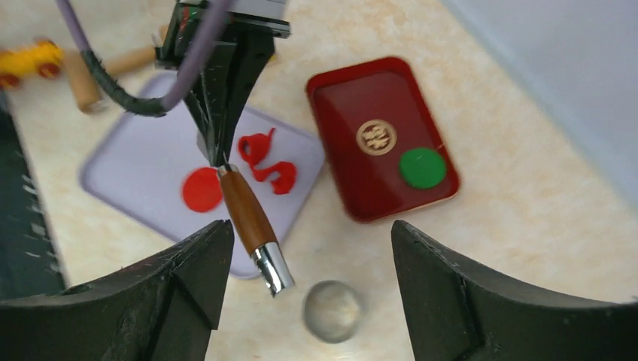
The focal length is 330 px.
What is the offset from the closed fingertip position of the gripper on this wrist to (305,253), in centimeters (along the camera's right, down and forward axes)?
(-1.5, 7.2, 28.1)

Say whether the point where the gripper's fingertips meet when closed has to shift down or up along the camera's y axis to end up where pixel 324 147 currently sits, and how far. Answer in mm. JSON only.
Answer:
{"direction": "up", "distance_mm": 71}

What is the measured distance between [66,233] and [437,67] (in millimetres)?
599

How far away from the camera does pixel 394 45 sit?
0.53 meters

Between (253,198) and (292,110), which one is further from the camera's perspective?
(292,110)

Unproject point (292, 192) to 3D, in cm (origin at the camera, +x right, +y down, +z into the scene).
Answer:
(-3.8, 1.3, 45.4)

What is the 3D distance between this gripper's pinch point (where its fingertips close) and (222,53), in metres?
0.15

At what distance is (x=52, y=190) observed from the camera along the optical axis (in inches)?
18.12

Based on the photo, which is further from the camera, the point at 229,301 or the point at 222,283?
the point at 229,301

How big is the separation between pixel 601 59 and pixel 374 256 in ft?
1.24

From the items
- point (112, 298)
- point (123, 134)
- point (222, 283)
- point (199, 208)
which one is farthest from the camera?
point (123, 134)

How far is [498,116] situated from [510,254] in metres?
0.21

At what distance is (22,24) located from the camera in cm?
55.5

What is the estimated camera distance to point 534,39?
469 mm

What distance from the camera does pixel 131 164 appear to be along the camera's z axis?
46.9cm

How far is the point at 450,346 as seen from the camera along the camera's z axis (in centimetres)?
8.4

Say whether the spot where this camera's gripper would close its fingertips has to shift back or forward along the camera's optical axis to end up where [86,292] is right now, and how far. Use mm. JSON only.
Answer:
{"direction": "back", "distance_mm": 78}

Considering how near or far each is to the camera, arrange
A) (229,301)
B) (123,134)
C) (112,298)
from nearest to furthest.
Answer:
(112,298) → (229,301) → (123,134)

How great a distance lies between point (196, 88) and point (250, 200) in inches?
4.02

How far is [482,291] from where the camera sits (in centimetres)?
7.4

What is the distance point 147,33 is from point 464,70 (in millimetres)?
529

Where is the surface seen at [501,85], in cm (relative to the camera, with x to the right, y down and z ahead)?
(28.7, -15.4, 50.9)

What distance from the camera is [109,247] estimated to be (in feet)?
1.42

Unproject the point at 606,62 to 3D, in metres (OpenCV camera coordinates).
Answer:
(0.357, -0.149, 0.400)

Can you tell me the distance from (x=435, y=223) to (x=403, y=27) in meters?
0.34

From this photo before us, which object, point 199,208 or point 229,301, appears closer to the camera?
point 229,301

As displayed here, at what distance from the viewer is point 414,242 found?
0.12 m
